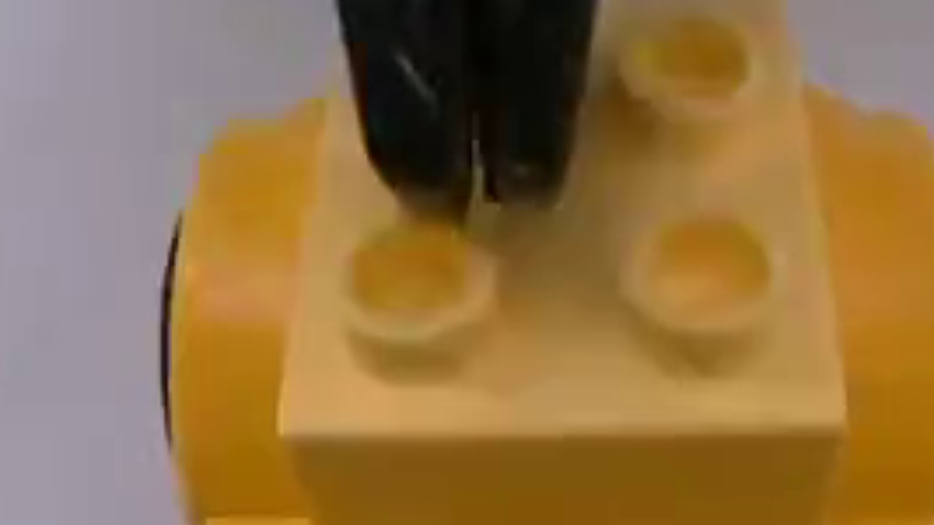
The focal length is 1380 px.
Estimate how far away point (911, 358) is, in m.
0.096
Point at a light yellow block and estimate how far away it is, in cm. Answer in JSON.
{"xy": [589, 393], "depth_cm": 7.8}
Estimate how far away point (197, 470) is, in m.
0.097
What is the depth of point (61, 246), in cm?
13.7
